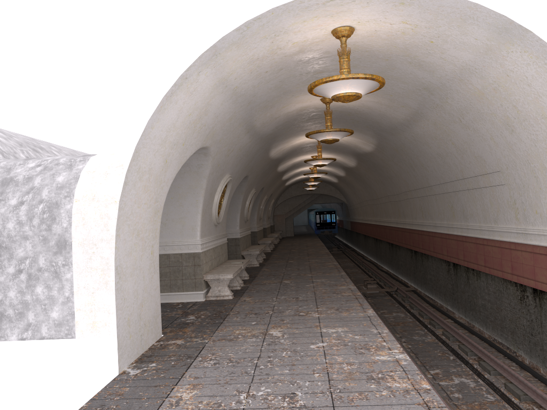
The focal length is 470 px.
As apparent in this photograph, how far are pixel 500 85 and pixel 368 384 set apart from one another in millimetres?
4302

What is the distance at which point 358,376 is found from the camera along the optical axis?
4653 mm

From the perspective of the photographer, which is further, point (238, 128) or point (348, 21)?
point (238, 128)

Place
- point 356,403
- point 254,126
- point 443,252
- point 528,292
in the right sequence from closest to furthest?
point 356,403
point 528,292
point 254,126
point 443,252

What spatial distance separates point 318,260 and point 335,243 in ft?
78.9

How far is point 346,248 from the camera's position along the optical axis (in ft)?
104

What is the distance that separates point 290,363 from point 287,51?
162 inches

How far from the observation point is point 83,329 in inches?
269

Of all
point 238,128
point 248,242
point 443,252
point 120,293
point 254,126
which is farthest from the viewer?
point 248,242

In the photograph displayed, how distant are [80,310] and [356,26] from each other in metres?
5.48

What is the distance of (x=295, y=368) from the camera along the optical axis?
4.99 m

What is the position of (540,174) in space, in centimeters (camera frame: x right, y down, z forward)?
(379, -44, 672)

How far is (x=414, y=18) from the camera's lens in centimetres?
571

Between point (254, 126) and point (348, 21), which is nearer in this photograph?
point (348, 21)

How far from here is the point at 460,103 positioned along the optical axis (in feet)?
24.9

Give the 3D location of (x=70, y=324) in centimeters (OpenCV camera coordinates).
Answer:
(-293, 172, 684)

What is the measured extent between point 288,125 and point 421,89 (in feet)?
14.2

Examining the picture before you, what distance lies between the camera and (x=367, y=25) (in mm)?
6072

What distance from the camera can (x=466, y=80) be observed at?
679 cm

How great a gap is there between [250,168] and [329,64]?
626cm

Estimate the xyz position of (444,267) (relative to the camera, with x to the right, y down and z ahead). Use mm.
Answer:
(4455, 1624, 12364)

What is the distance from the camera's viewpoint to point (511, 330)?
8491 mm

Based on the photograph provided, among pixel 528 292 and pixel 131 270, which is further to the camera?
pixel 528 292
